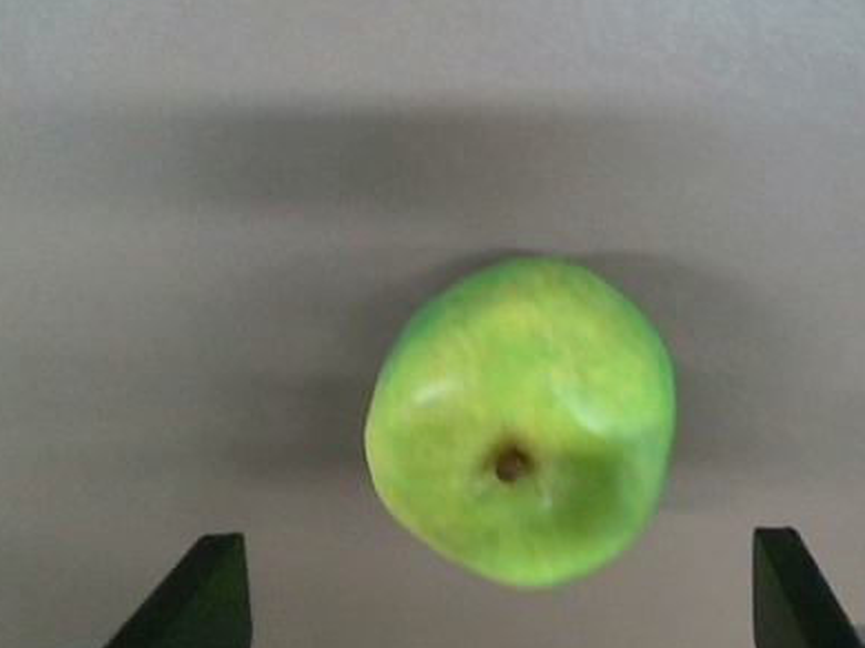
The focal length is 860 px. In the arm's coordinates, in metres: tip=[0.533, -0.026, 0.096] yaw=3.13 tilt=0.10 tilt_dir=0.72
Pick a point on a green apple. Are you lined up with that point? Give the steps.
Green apple: at (520, 429)
Spot straight below the gripper: (521, 465)
Error right in the image: about 0.000 m
Error up in the image: about 0.010 m
Image right, in the arm's axes = (cos(yaw), sin(yaw)) = (cos(3.13), sin(3.13)) = (-1.000, 0.012)
Image up, in the arm's axes = (-sin(yaw), cos(yaw)) = (-0.012, -1.000)
Move = error right * image right + error up * image up = 0.000 * (-1.000, 0.012) + 0.010 * (-0.012, -1.000) = (0.000, -0.010) m
Target = tip + move = (0.533, -0.026) + (0.000, -0.010) = (0.533, -0.036) m
Length of the move = sqrt(0.000^2 + (-0.010)^2) = 0.010 m
Lined up (within 0.02 m)? 0.010 < 0.02, so yes
